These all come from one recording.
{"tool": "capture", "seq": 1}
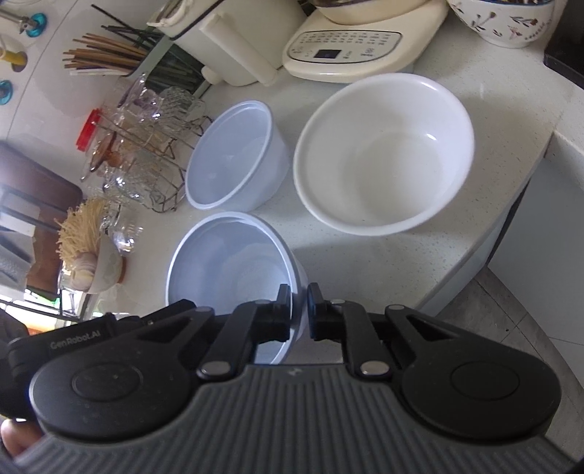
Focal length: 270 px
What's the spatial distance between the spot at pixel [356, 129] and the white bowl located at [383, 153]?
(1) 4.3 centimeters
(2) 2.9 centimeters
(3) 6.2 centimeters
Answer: (2) 2.9 centimeters
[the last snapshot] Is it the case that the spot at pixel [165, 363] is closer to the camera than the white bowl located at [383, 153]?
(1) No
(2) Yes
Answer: (2) Yes
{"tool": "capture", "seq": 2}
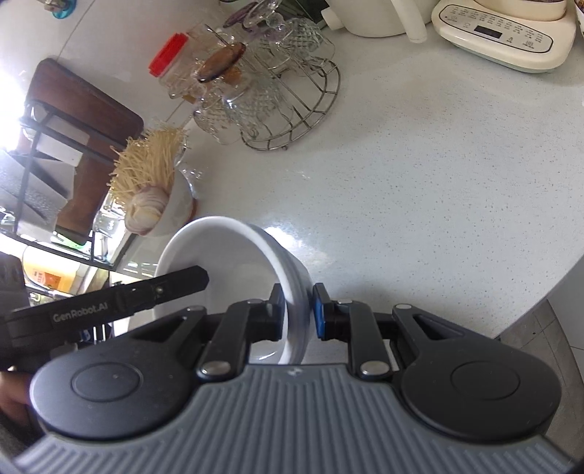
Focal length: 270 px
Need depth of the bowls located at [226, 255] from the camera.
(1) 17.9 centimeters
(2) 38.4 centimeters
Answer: (1) 17.9 centimeters
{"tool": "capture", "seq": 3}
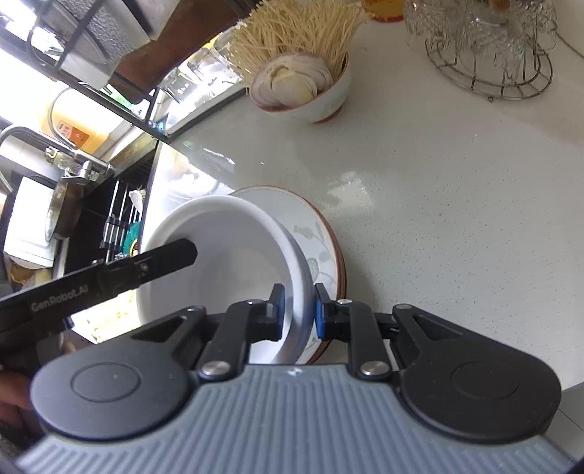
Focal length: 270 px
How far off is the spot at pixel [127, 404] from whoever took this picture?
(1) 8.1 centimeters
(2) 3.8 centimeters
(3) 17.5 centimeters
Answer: (2) 3.8 centimeters
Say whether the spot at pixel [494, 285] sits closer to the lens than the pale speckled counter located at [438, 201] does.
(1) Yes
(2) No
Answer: (1) Yes
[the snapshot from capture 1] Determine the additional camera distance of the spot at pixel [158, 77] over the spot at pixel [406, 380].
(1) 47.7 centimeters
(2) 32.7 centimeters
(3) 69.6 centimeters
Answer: (2) 32.7 centimeters
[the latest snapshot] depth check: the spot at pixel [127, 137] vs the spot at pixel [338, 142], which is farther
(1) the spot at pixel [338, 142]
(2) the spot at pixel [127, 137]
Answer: (2) the spot at pixel [127, 137]
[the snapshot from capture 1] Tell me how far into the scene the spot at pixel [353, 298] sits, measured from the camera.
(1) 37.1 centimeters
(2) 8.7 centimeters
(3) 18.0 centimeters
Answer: (3) 18.0 centimeters
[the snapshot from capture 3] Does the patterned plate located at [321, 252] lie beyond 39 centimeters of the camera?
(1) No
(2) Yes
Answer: (1) No
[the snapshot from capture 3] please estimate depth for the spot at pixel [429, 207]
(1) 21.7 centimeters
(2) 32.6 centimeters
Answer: (1) 21.7 centimeters
